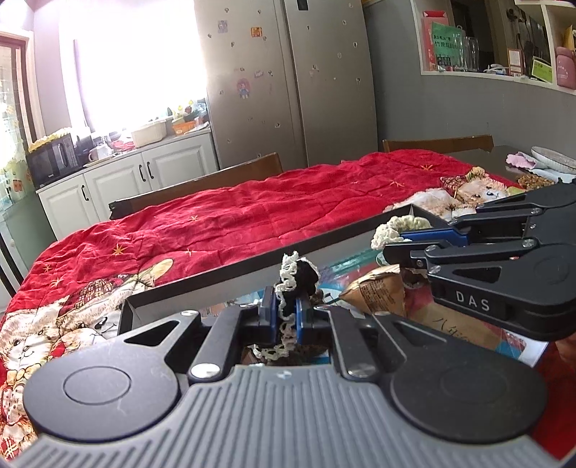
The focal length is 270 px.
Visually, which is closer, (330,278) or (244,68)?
(330,278)

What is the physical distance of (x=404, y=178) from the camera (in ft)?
1.495

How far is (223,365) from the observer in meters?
0.062

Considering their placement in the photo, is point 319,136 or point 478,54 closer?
point 478,54

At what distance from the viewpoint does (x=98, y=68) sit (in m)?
1.451

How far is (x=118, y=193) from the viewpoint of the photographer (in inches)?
59.03

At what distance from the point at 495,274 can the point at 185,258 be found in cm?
32.0

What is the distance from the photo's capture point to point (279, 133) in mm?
1307

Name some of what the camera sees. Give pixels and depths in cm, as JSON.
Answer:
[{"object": "brown paper packet", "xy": [378, 292], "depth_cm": 18.6}, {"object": "black tray", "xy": [252, 274], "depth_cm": 24.2}, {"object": "cream scrunchie", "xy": [400, 227], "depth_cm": 20.8}]

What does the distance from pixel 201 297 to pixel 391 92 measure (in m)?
1.507

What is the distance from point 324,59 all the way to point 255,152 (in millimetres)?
624

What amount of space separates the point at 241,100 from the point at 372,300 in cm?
123.4

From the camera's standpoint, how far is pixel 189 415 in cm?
4.1

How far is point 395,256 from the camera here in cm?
18.2

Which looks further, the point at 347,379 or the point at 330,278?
the point at 330,278

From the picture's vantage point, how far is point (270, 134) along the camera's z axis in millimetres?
1297

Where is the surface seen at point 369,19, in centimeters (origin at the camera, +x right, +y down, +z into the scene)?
(50.0, -124.9, 117.9)

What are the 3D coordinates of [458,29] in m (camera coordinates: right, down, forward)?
(0.783, -0.903, 0.762)
